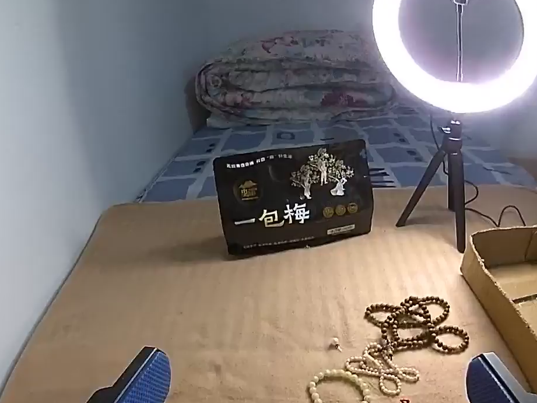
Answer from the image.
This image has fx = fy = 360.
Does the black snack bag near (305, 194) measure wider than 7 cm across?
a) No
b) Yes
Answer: b
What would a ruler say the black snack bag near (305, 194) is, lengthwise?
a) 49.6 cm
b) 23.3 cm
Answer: b
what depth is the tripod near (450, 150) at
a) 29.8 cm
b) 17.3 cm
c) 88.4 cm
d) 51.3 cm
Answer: d
